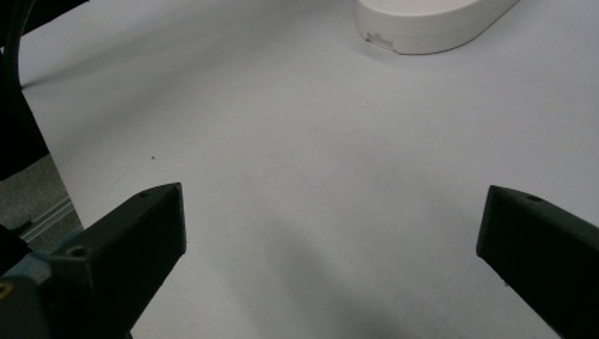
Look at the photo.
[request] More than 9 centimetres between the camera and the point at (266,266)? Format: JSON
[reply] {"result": true}
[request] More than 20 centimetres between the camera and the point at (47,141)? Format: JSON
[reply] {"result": true}
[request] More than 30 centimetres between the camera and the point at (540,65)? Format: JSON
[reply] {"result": false}
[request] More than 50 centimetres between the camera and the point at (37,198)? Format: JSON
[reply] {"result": true}
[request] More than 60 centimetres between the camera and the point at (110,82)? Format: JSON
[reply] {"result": false}
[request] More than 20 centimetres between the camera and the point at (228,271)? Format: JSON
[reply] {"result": false}
